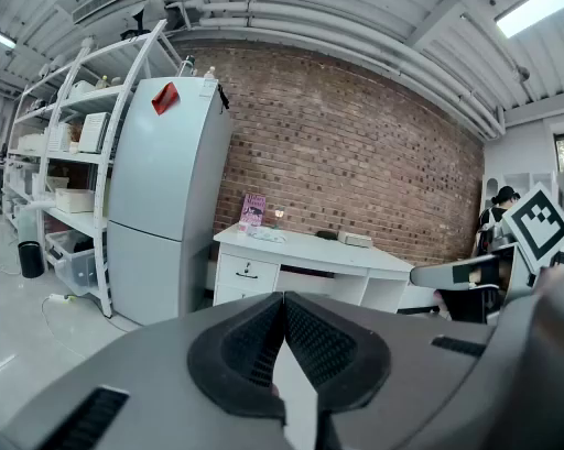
1. Say the depth of the surface at x=137, y=194.
A. 69 centimetres
B. 41 centimetres
A
2. Depth-wise, which is further back, the surface at x=348, y=292 or the surface at x=426, y=120?
A. the surface at x=426, y=120
B. the surface at x=348, y=292
A
3. I want to know how far the surface at x=221, y=264 is from the camera.
A. 18 centimetres
B. 39 centimetres
C. 84 centimetres
C
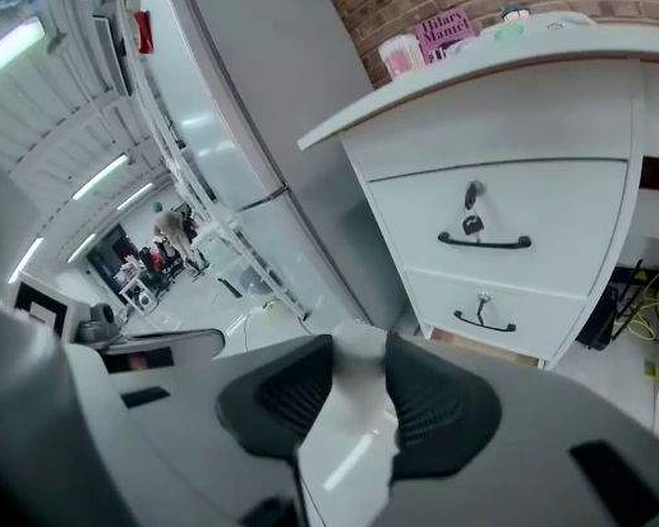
4. Say the depth of the surface at x=339, y=237.
A. 198 centimetres
B. 100 centimetres
C. 51 centimetres
D. 26 centimetres
C
5. Depth-wise, which is further back, the surface at x=314, y=133 or the surface at x=183, y=255?
A. the surface at x=183, y=255
B. the surface at x=314, y=133
A
6. I want to know how far the surface at x=248, y=96 is from the camera.
A. 30 centimetres
B. 14 centimetres
C. 63 centimetres
D. 135 centimetres
A
